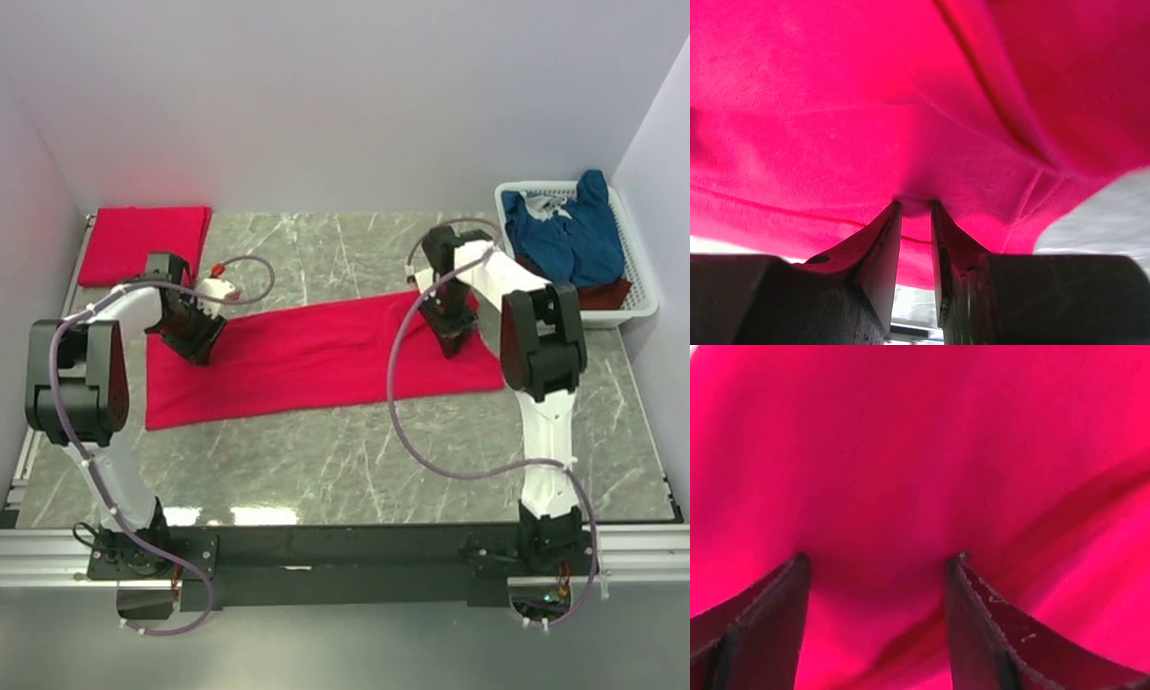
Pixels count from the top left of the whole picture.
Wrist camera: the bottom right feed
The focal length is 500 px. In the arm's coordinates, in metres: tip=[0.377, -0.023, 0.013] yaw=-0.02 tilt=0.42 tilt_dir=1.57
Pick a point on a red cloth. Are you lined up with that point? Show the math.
Red cloth: at (999, 388)
Spot straight below the gripper: (875, 567)
Offset right in the image ≈ 0.031 m
Offset up in the image ≈ 0.055 m
Image right, in the arm's axes = (cos(yaw), sin(yaw)) = (cos(-0.02), sin(-0.02)) = (1.000, -0.020)
Image up, in the arm's axes = (-sin(yaw), cos(yaw)) = (0.020, 1.000)
Move = offset right × image right + offset up × image up = 0.031 × (1.000, -0.020) + 0.055 × (0.020, 1.000) = (0.032, 0.054) m
Goal = tip + move = (0.377, -0.023) + (0.032, 0.054) = (0.409, 0.031) m
Length of the move = √(0.032² + 0.054²) = 0.063 m
Lined up (within 0.02 m)? 0.063 ≥ 0.02, so no
